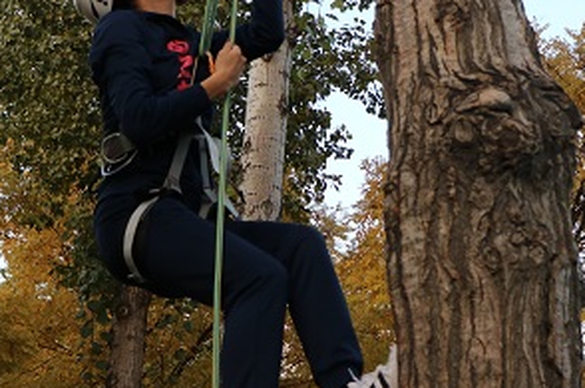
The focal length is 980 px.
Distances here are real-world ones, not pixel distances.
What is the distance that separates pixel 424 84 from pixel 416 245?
43 centimetres

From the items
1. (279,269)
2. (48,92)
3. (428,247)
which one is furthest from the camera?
(48,92)

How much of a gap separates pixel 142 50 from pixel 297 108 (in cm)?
949

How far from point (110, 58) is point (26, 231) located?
1713cm

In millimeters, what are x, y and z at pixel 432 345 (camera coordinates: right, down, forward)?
(329, 353, 2324)

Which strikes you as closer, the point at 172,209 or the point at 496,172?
the point at 496,172

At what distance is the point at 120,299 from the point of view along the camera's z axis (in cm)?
1290

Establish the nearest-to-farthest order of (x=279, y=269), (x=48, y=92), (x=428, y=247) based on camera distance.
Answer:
(x=428, y=247) < (x=279, y=269) < (x=48, y=92)

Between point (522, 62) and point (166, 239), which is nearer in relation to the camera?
point (522, 62)

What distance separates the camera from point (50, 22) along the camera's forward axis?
12543 mm

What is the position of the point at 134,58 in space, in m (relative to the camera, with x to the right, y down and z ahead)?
(-0.52, -0.45, 3.22)

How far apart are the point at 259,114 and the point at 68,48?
17.6 feet

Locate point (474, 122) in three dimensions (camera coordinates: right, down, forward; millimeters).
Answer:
(453, -179, 2435)

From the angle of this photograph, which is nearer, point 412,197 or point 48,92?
point 412,197

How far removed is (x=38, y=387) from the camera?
665 inches

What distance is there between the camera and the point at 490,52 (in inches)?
101

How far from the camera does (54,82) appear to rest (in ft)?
40.3

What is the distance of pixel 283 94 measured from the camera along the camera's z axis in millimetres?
7777

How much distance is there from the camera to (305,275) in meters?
3.21

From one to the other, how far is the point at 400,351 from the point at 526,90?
29.4 inches

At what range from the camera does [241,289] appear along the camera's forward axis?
3.03 m

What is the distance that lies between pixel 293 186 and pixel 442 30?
11.2 metres

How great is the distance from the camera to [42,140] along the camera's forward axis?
12.8m
